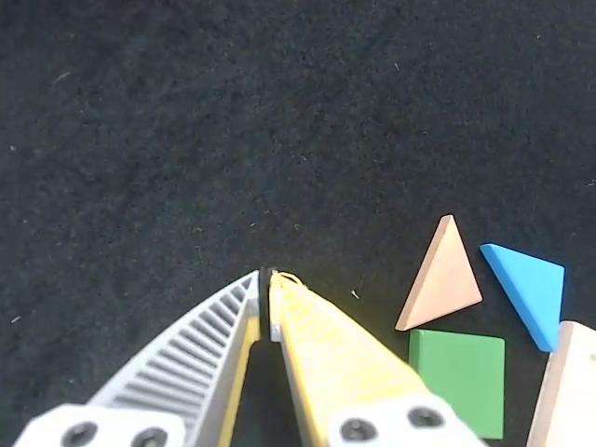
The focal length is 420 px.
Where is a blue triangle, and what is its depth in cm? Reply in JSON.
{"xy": [531, 279], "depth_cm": 16.5}
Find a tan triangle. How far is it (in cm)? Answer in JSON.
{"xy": [445, 288], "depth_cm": 15.7}
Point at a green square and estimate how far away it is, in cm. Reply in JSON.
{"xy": [460, 367], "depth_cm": 15.2}
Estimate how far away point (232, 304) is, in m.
0.118
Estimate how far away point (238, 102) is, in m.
0.163
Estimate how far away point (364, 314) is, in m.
0.158
